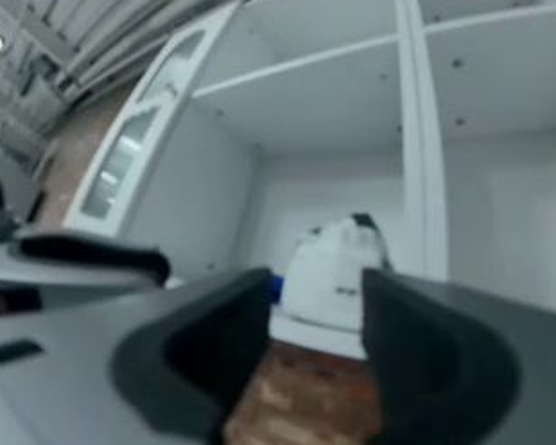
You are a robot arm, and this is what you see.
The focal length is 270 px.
Of the two, the spot at 377,322 and the pack @ 330,291, the farther is the pack @ 330,291.
Of the two, the spot at 264,162 and the spot at 483,88, the farther is the spot at 264,162.
Of the two, the spot at 474,110 and the spot at 503,69, the farther is the spot at 474,110.
Of the two, the spot at 99,8 and the spot at 476,340, the farther is the spot at 99,8.
Going straight from the spot at 474,110 to the spot at 476,340 covers 41.1 centimetres.
The pack @ 330,291 and the spot at 264,162 are 46.0 centimetres apart.
